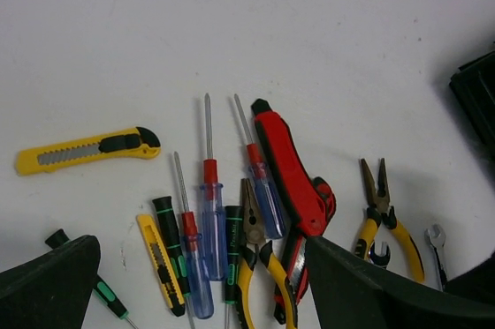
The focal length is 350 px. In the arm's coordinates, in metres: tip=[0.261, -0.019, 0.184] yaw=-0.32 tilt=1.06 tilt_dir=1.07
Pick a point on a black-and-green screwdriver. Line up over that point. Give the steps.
Black-and-green screwdriver: at (163, 206)
Spot straight below the gripper: (151, 250)
Gap right in the image ≈ 0.009 m
Gap up in the image ≈ 0.040 m
Image right, in the arm's axes = (cos(yaw), sin(yaw)) = (cos(-0.32), sin(-0.32)) = (0.949, -0.315)
Image up, in the arm's axes = (-sin(yaw), cos(yaw)) = (0.315, 0.949)
Move = gap right × image right + gap up × image up = 0.009 × (0.949, -0.315) + 0.040 × (0.315, 0.949) = (0.021, 0.035) m
Goal = tip + move = (0.261, -0.019) + (0.021, 0.035) = (0.282, 0.016) m
Length of the move = √(0.021² + 0.035²) = 0.041 m
Already lined up (within 0.02 m)? 0.041 ≥ 0.02, so no
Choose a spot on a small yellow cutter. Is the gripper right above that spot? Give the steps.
Small yellow cutter: at (136, 142)
Spot straight below the gripper: (151, 250)
Gap right in the image ≈ -0.017 m
Gap up in the image ≈ 0.100 m
Image right, in the arm's axes = (cos(yaw), sin(yaw)) = (cos(-0.32), sin(-0.32)) = (0.949, -0.315)
Image up, in the arm's axes = (-sin(yaw), cos(yaw)) = (0.315, 0.949)
Move = gap right × image right + gap up × image up = -0.017 × (0.949, -0.315) + 0.100 × (0.315, 0.949) = (0.015, 0.100) m
Goal = tip + move = (0.261, -0.019) + (0.015, 0.100) = (0.276, 0.081) m
Length of the move = √(0.015² + 0.100²) = 0.101 m
Lined up (within 0.02 m)? 0.101 ≥ 0.02, so no
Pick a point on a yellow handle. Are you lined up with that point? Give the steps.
Yellow handle: at (399, 231)
Spot straight below the gripper: (151, 250)
Gap right in the image ≈ 0.288 m
Gap up in the image ≈ 0.022 m
Image right, in the arm's axes = (cos(yaw), sin(yaw)) = (cos(-0.32), sin(-0.32)) = (0.949, -0.315)
Image up, in the arm's axes = (-sin(yaw), cos(yaw)) = (0.315, 0.949)
Move = gap right × image right + gap up × image up = 0.288 × (0.949, -0.315) + 0.022 × (0.315, 0.949) = (0.280, -0.070) m
Goal = tip + move = (0.261, -0.019) + (0.280, -0.070) = (0.541, -0.089) m
Length of the move = √(0.280² + (-0.070)²) = 0.289 m
Lined up (within 0.02 m)? 0.289 ≥ 0.02, so no
